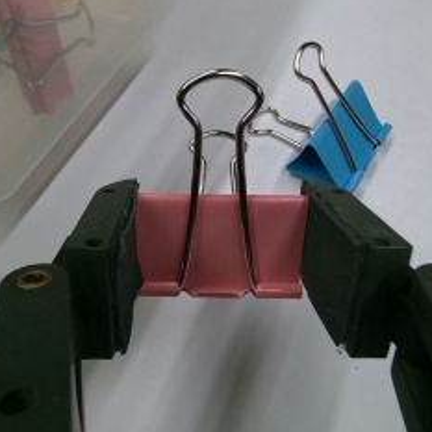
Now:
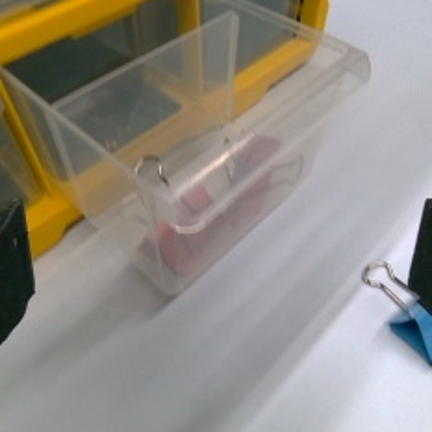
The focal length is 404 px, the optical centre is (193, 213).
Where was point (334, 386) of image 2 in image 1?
hidden
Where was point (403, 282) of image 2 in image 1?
[293, 122]
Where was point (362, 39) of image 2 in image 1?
out of view
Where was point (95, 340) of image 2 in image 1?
out of view
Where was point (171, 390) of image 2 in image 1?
hidden
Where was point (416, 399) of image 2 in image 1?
hidden
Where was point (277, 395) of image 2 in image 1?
hidden
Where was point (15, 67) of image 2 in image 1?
out of view
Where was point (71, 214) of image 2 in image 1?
out of view
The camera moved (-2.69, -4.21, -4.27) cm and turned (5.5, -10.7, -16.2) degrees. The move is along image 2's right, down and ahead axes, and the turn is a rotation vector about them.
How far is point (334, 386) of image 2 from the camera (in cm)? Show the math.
Match in image 1: hidden, so can't triangulate
Estimated depth ≈ 18.2 cm
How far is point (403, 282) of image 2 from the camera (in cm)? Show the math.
Match in image 1: (293, 122)
Lens distortion: small
With the camera's turn undone = (293, 122) rotated by (-5.5, 10.7, 16.2) degrees = (393, 201)
Parallax in y = 201 − 282 = -81 px
Pixels from centre = 201 − 213 = -12 px
Depth = (focal length × move down − pixels from centre × move ahead) ÷ parallax = (404 × (-4.21) − (-12) × (-4.27)) ÷ (-81) = (-1700.84 − 51.24) ÷ (-81) = -1752.08 ÷ (-81) = 21.6 cm
